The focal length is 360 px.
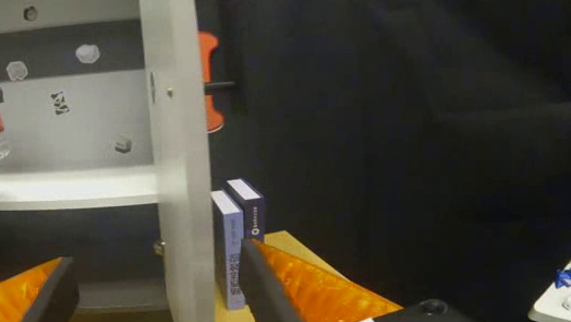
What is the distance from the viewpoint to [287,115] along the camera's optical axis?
40.69 inches

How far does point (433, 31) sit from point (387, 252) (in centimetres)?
79.4

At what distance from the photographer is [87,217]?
713 mm

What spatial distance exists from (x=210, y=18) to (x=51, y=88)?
48.8cm

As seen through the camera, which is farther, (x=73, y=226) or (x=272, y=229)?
(x=272, y=229)

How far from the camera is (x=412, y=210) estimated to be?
108.4 centimetres

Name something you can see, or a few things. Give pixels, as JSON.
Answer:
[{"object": "shelf", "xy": [24, 188]}]

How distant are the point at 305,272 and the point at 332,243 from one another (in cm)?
114.1

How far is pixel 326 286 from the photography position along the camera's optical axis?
0.121m

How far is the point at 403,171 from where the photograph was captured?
109.2 centimetres

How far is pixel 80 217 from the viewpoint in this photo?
706 mm

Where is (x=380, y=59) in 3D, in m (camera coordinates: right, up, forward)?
(0.327, 0.339, 1.059)

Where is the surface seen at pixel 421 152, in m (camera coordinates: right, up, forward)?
(0.430, 0.013, 1.036)

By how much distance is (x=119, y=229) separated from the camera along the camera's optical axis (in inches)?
29.33

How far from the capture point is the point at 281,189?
108.2cm

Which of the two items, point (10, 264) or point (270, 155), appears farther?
point (270, 155)

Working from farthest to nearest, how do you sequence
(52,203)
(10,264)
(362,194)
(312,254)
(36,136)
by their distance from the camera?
(362,194) → (312,254) → (36,136) → (10,264) → (52,203)

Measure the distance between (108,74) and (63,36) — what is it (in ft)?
0.492
